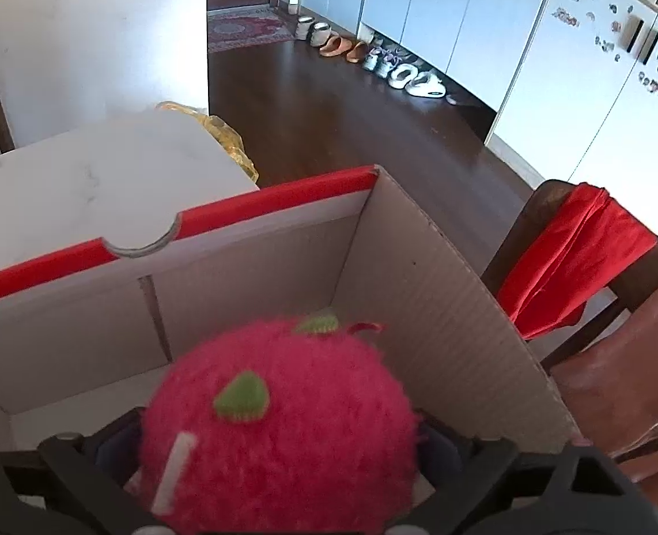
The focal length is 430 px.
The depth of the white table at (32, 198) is 10.8 inches.
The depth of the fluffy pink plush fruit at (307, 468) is 3.7 inches.
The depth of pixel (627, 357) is 13.8 inches.
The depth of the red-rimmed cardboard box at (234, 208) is 6.0 inches.
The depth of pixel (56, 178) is 11.4 inches.
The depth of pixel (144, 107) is 41.3 inches.
